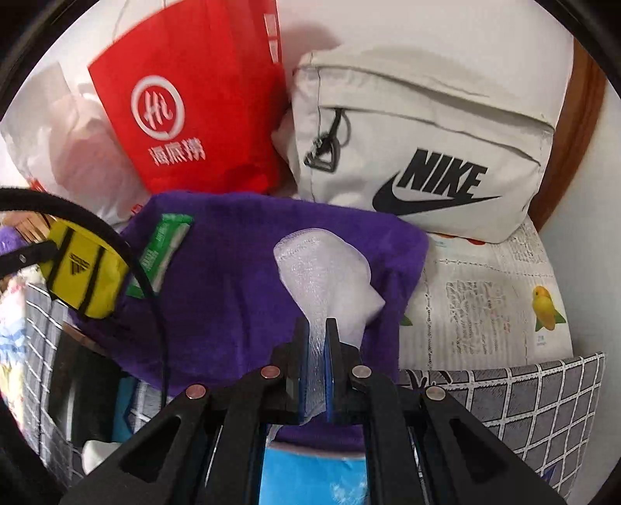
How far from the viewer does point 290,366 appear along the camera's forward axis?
0.080 m

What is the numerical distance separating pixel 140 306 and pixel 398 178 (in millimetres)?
304

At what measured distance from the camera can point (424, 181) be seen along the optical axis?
20.0 centimetres

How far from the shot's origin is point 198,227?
274 millimetres

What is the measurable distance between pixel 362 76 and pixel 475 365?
0.284 metres

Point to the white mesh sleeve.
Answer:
(326, 272)

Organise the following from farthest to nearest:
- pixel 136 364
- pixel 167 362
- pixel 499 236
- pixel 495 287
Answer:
pixel 499 236 > pixel 495 287 > pixel 167 362 > pixel 136 364

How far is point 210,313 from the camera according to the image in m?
0.210

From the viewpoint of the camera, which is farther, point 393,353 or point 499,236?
point 499,236

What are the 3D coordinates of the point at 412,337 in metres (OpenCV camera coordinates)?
(0.087, 0.066, 0.195)

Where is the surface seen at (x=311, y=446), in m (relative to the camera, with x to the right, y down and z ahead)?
(-0.002, 0.109, 0.112)

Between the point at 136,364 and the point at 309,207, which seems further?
the point at 309,207

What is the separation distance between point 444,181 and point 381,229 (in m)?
0.081

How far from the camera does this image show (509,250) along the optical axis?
0.787 feet

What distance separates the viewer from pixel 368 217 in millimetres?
226

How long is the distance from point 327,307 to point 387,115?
175 millimetres

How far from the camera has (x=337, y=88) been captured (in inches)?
7.03

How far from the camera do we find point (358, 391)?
0.239 ft
